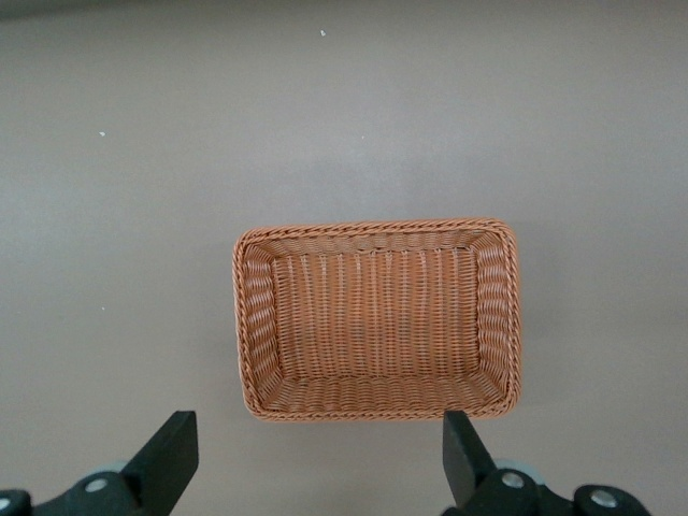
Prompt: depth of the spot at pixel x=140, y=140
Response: 57.7 centimetres from the camera.

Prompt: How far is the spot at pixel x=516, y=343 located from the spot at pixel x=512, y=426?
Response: Best guess: 15.1 centimetres.

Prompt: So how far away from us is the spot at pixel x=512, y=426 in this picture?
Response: About 57.2 centimetres from the camera.

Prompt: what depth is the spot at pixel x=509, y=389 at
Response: Its depth is about 50.4 centimetres.

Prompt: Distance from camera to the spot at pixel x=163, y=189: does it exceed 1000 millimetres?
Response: no

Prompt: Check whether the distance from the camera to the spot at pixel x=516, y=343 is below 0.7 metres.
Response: yes

